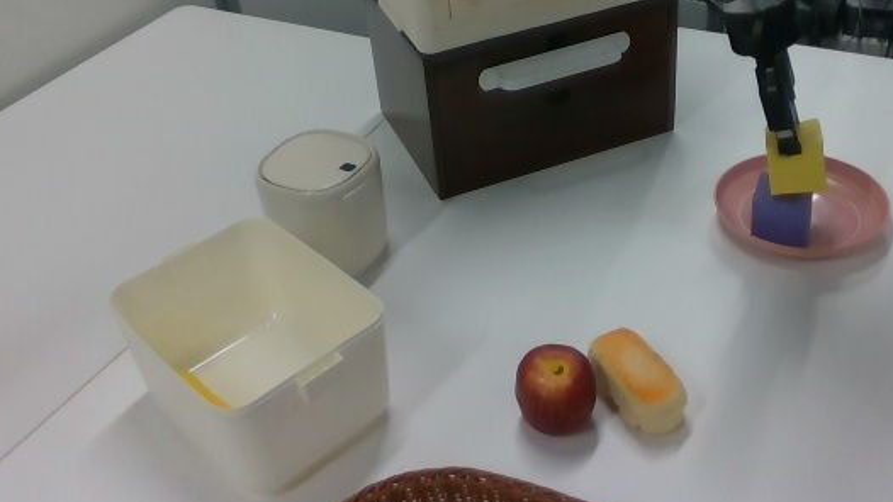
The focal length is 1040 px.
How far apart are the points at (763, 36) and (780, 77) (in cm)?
4.8
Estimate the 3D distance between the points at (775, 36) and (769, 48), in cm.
1.4
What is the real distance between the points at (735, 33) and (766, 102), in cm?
8.0
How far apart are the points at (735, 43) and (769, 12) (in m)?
0.050
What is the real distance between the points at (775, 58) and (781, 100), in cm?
4.6
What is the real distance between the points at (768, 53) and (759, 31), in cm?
2.6
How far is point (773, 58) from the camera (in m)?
1.082
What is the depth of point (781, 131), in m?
1.117
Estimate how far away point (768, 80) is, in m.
1.081
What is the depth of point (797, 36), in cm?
108.4
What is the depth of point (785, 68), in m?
1.103
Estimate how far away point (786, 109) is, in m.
1.078
